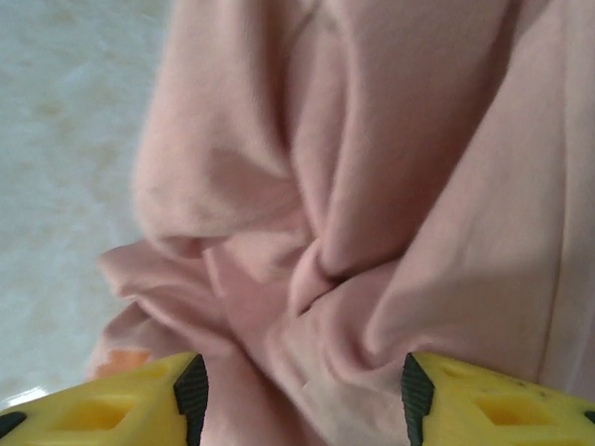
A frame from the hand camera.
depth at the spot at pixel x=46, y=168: 32.7 cm.
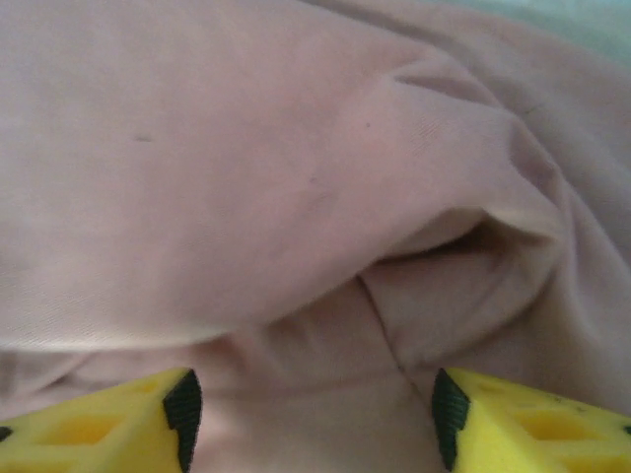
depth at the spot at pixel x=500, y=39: 13.5 cm.
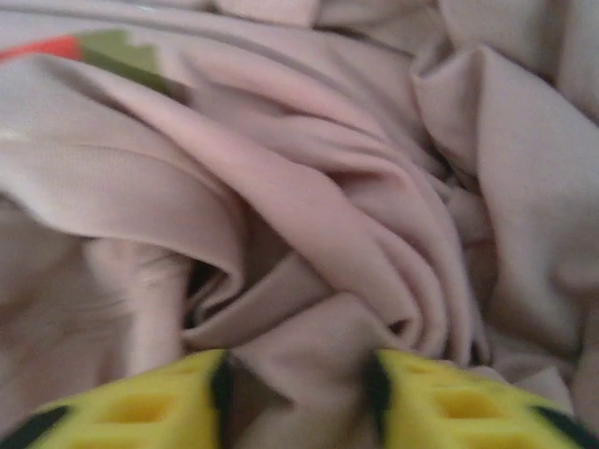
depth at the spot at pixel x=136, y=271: 9.6 cm.
